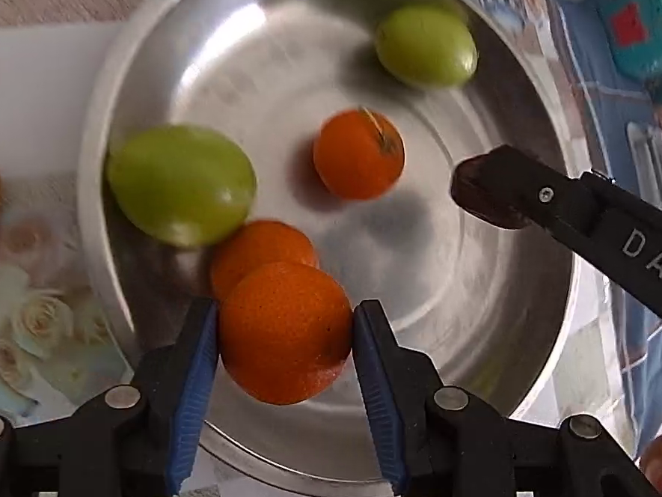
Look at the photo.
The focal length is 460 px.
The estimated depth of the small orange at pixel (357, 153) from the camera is 16 centimeters.
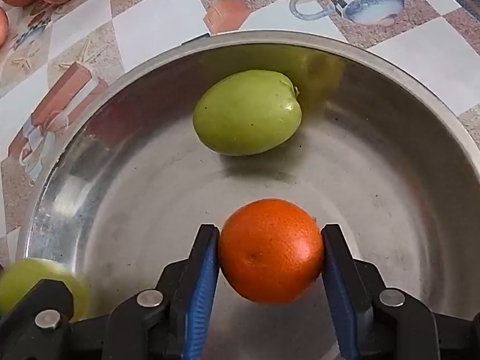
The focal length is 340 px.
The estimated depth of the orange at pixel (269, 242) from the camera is 10 centimeters.
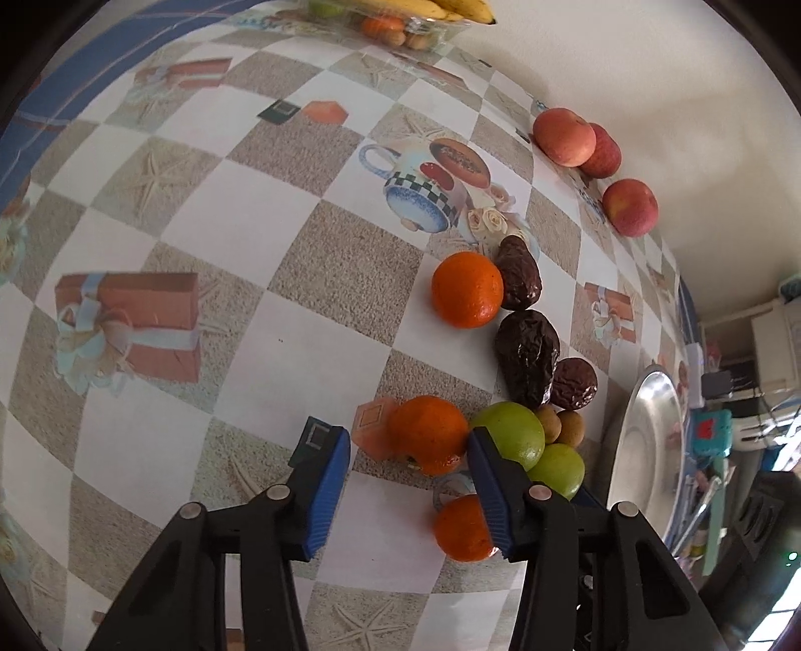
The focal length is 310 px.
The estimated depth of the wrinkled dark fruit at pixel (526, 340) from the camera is 15 centimeters.
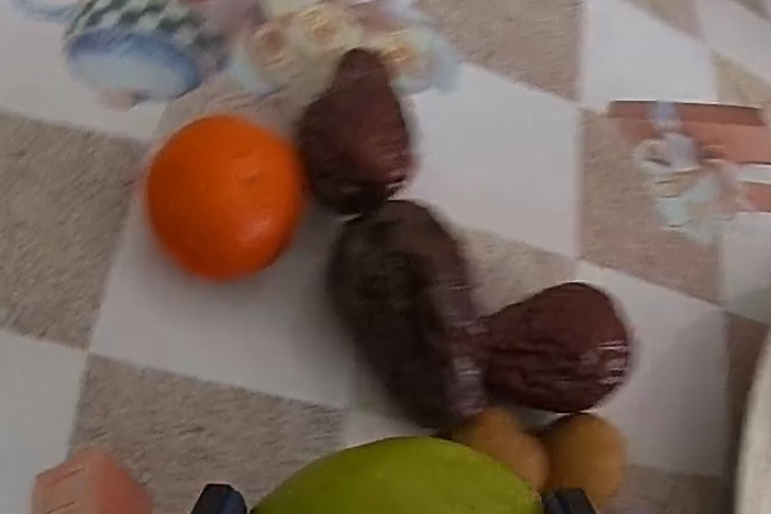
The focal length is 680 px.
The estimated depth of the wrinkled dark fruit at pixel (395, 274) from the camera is 15 centimeters.
